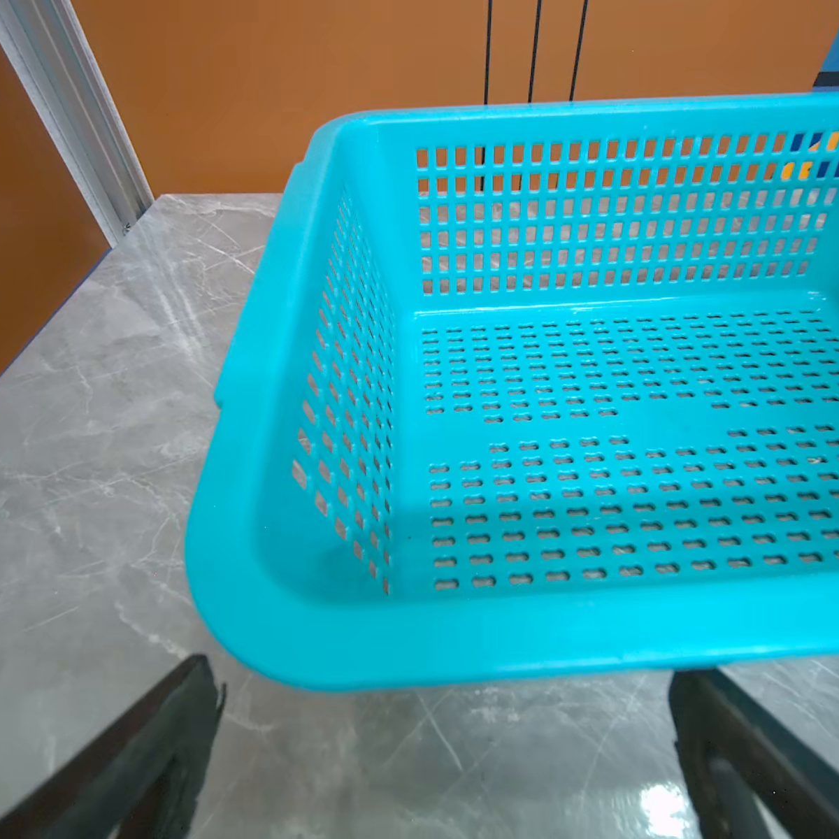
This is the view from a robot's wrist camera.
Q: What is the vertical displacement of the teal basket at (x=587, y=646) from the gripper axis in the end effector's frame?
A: 2.2 cm up
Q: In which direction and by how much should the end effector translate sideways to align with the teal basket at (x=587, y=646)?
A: 2.3 cm right
